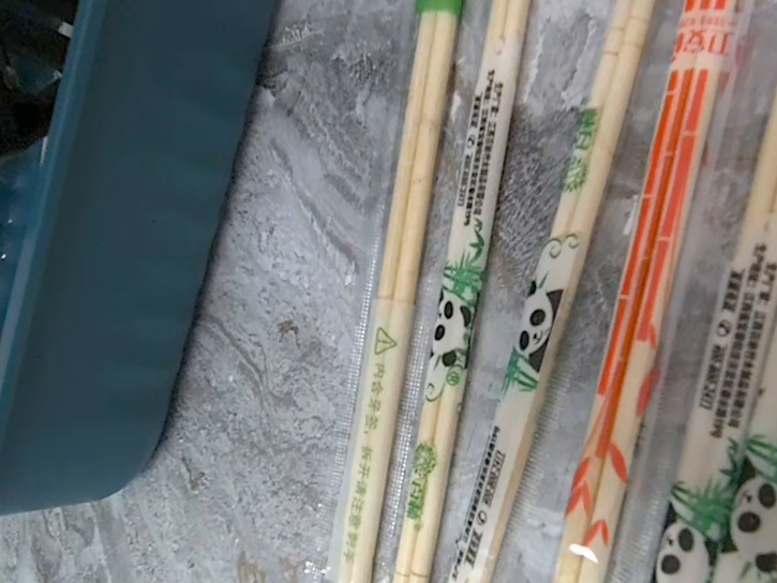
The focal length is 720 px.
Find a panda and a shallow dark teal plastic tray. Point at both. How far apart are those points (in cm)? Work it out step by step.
Panda: pixel (764, 512), depth ≈ 13.8 cm
Shallow dark teal plastic tray: pixel (78, 289), depth ≈ 20.4 cm
Gap in the image plane ≈ 17.2 cm
Depth gap = 20.4 − 13.8 = 6.6 cm
Distance = √(gap in the image plane² + depth gap²) = √(17.2² + 6.6²) = 18.4 cm
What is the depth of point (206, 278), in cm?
24.9
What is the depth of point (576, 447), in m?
0.169
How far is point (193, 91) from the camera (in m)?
0.215
